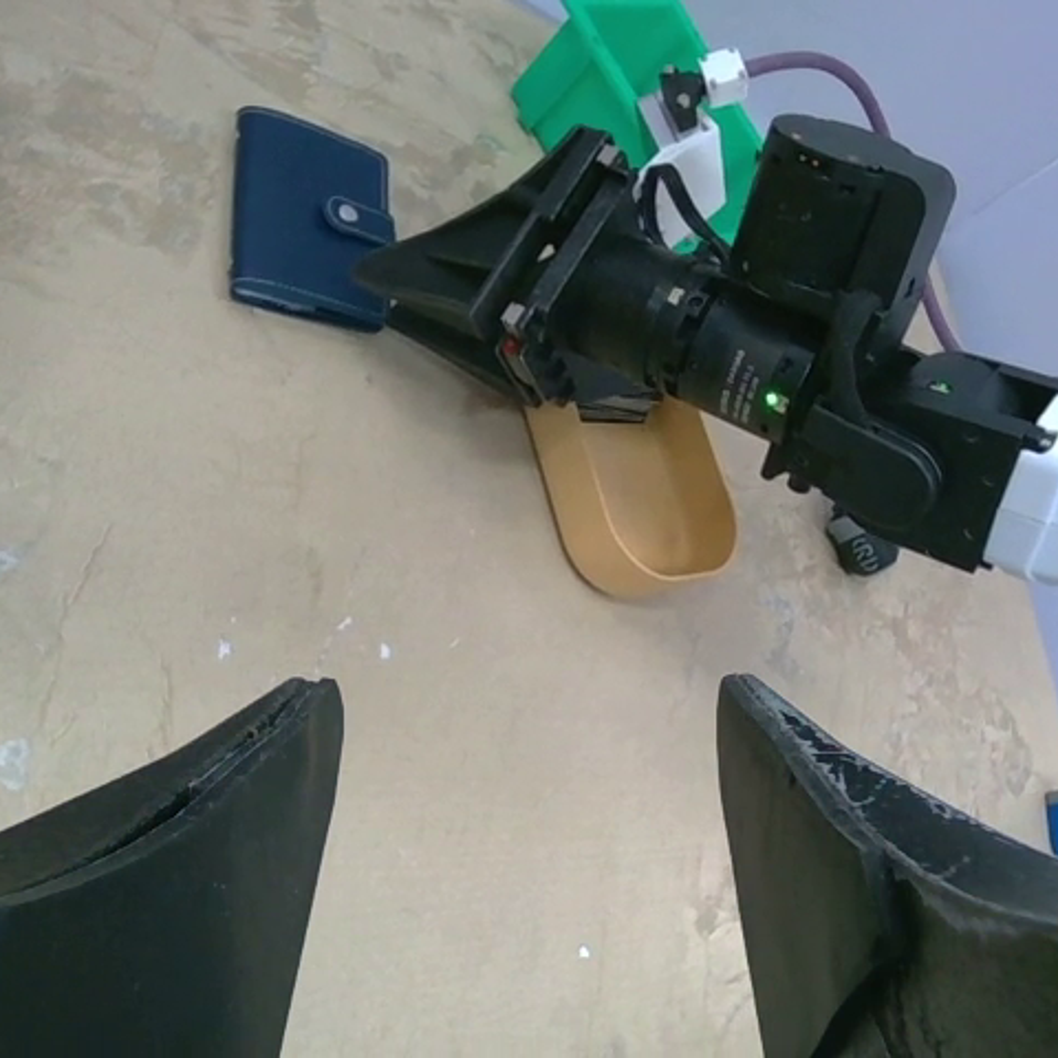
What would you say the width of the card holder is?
approximately 0.079m
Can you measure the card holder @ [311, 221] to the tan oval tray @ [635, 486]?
approximately 0.224m
